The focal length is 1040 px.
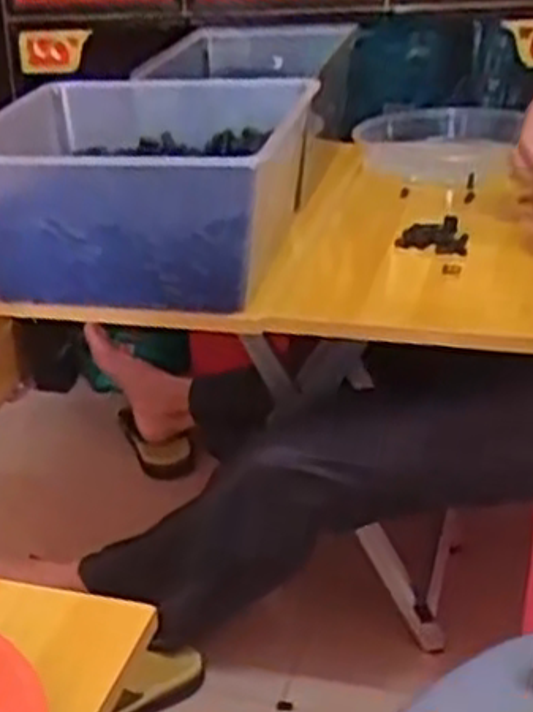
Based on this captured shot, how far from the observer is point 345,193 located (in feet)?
4.238

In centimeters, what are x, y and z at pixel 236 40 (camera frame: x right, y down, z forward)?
(-4.5, -40.4, 144.7)

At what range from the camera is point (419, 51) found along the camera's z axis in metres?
1.761

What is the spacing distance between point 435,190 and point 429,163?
4.8 cm

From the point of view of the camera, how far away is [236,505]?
1.051 meters

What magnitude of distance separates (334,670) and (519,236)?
76.6 centimetres

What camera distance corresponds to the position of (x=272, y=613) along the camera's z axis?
1.562 meters

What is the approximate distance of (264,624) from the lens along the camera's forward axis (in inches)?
61.74

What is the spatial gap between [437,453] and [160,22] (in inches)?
35.47

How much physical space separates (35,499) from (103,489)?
0.367 ft

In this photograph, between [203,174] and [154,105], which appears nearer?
[203,174]

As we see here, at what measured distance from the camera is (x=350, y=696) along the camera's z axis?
46.79 inches

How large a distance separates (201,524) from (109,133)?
432 millimetres

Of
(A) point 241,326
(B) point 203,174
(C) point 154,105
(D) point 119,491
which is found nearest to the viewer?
(B) point 203,174

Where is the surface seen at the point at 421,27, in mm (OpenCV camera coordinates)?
(220, -473, 1676)

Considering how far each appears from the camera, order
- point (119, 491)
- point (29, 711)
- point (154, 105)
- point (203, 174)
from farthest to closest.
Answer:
1. point (119, 491)
2. point (154, 105)
3. point (203, 174)
4. point (29, 711)

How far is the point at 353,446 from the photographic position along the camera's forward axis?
1041 millimetres

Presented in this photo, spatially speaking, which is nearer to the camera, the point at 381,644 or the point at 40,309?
the point at 40,309

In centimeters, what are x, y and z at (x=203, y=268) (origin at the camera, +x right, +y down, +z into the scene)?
(-5.7, -7.5, 93.9)

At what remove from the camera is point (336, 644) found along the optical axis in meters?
1.550

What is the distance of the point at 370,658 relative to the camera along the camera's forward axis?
1.528m

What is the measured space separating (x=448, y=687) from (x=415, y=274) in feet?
1.528

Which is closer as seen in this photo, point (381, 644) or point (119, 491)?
point (381, 644)
